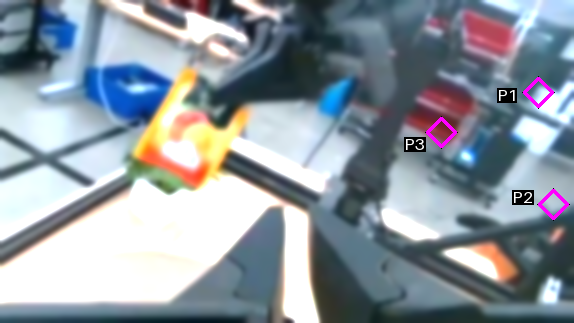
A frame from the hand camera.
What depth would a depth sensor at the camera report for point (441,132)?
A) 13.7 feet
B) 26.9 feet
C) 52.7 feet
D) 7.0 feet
A)
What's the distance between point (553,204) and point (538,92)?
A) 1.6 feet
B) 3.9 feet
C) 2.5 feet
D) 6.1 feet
B)
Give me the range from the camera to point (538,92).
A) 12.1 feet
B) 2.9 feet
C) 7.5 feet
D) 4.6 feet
A)
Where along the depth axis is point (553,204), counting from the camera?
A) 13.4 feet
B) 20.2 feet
A)
